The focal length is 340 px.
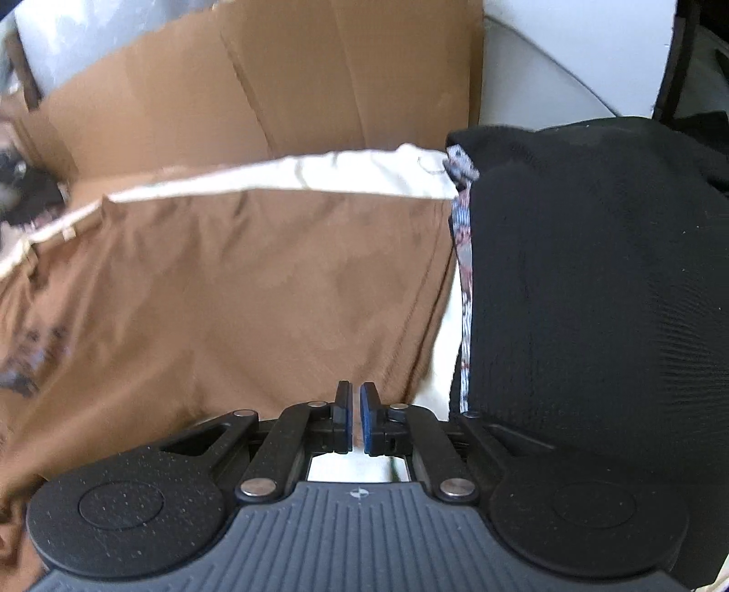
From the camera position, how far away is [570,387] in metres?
0.112

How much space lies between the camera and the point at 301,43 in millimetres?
235

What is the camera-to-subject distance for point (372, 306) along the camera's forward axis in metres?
0.224

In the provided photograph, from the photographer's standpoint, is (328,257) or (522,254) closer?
(522,254)

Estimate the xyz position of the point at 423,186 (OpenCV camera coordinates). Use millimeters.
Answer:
(52, -99, 267)

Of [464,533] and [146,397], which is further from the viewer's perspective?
[146,397]

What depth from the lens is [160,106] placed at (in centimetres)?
33.7

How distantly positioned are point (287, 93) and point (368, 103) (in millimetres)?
85

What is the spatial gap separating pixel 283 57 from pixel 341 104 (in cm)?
7.6

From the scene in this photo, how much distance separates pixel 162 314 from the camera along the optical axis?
243 mm

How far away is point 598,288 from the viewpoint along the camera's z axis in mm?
119

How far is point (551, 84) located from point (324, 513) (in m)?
0.352

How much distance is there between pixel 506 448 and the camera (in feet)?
0.235

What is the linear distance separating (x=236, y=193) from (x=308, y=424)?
0.301 meters

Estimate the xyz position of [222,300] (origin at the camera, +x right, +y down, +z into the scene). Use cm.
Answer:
(-10.5, -0.4, 24.5)

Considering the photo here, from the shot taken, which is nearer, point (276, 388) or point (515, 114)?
point (276, 388)

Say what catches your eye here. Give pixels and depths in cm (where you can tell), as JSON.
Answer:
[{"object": "patterned strip", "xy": [463, 273]}, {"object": "black knitted garment", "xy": [592, 273], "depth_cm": 12.2}, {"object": "white cloth", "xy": [342, 175], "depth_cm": 29.6}]

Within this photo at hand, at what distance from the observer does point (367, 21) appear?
20.5cm
